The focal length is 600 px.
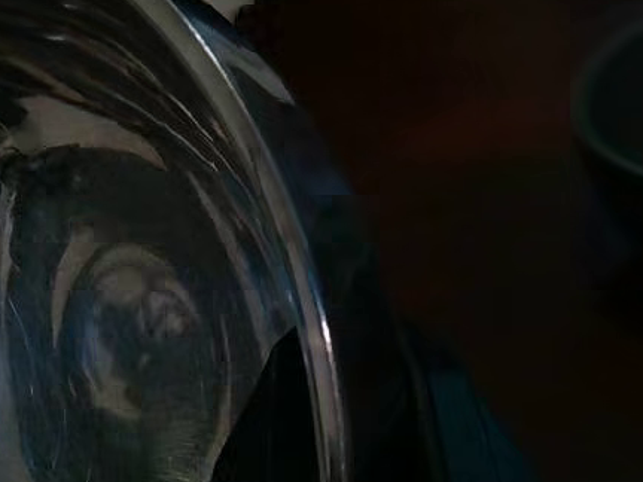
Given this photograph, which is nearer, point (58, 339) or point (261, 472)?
point (261, 472)

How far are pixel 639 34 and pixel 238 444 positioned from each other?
0.23 m

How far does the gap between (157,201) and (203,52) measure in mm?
59

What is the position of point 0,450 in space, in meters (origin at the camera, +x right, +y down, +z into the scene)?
(-0.081, 0.053, 0.145)

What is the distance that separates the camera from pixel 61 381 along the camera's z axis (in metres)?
0.14

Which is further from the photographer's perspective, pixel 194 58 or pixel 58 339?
pixel 58 339

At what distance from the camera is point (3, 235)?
0.14 meters

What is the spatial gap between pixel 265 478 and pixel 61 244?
9.3cm

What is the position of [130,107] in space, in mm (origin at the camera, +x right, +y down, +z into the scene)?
(-37, -26, 116)

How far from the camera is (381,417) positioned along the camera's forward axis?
71mm

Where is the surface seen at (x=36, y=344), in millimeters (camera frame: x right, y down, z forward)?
(-68, 25, 139)

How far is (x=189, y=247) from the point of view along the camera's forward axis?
0.395ft

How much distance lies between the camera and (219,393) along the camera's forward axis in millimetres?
118

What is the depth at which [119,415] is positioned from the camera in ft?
0.42

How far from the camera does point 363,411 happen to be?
0.07 m

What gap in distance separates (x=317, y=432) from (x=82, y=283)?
8.6 cm

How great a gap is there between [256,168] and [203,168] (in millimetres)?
49

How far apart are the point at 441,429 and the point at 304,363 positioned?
17mm

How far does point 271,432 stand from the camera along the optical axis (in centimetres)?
6.7

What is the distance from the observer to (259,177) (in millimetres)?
65
